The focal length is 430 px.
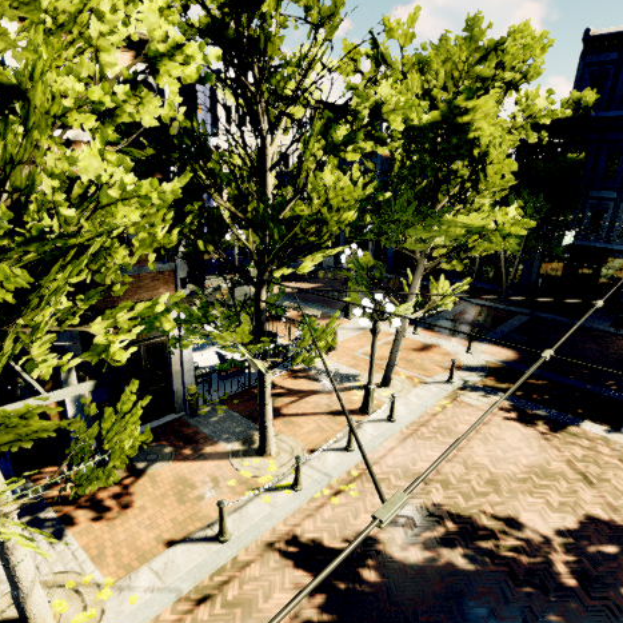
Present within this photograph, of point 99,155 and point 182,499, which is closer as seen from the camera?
point 99,155

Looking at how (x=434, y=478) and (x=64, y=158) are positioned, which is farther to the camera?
(x=434, y=478)

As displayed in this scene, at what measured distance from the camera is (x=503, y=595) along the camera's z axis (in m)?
7.07

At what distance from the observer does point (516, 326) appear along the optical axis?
71.3 feet

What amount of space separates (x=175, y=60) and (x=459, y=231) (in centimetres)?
827

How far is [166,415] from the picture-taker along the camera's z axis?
39.1 ft

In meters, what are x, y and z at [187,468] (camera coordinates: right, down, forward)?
(-2.91, 3.72, 9.79)

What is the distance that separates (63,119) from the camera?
429 cm

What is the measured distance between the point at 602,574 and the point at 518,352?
11570 millimetres

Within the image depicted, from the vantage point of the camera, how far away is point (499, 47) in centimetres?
908

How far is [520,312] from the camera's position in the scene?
23.7 m

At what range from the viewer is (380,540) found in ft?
26.6

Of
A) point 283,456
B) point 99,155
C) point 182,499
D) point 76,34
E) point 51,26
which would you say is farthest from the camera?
point 283,456

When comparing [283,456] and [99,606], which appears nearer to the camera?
[99,606]

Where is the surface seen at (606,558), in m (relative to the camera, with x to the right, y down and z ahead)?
(5.69, 4.79, 7.92)

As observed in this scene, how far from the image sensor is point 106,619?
6270 millimetres

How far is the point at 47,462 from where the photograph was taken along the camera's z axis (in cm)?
970

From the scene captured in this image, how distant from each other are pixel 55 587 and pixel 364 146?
924cm

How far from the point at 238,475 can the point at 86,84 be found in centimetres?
790

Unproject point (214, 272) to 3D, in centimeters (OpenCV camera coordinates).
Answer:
(-270, -102, 1196)

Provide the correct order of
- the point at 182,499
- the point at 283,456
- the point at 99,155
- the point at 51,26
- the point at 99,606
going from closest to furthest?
the point at 99,155
the point at 51,26
the point at 99,606
the point at 182,499
the point at 283,456

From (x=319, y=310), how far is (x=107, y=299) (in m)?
13.6

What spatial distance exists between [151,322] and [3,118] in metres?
4.89
